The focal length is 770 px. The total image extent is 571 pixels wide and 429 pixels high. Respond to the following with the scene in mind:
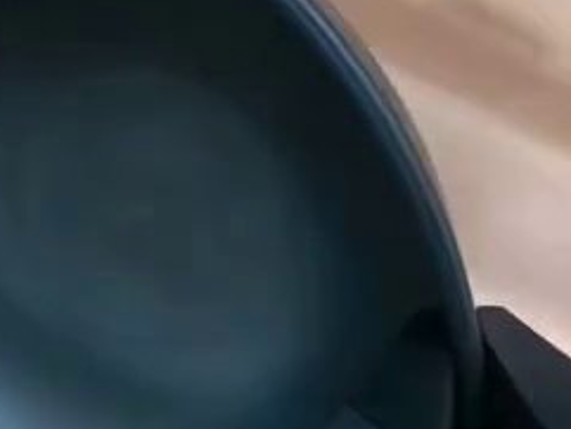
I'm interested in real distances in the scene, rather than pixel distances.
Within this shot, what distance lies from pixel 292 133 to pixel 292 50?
15 mm

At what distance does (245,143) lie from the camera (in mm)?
126

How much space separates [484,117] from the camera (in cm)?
18.5

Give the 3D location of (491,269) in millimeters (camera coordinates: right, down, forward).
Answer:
(54, 14, 196)

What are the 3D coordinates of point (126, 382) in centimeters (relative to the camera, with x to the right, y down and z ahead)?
(-2.8, 3.1, 14.6)

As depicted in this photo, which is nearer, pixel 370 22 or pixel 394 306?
pixel 394 306

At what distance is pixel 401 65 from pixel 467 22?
0.063ft

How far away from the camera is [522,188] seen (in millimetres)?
187

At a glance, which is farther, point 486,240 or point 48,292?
point 486,240

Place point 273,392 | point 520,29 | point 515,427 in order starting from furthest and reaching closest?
point 520,29, point 273,392, point 515,427

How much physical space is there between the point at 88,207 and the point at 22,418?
42 mm

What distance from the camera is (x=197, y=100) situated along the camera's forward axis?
4.95 inches

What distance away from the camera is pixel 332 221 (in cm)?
12.4

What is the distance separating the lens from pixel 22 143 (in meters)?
0.138

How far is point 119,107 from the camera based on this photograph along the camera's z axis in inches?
5.15

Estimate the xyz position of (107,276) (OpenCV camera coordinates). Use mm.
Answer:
(-31, 11, 142)

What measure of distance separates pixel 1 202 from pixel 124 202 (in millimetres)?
22

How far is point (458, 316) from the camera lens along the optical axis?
0.087m

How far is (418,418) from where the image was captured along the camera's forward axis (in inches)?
2.77

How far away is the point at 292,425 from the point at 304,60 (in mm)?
65

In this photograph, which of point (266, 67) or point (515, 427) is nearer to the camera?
point (515, 427)

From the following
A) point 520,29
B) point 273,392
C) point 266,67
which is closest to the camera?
point 266,67

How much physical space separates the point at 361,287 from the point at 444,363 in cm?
4.2
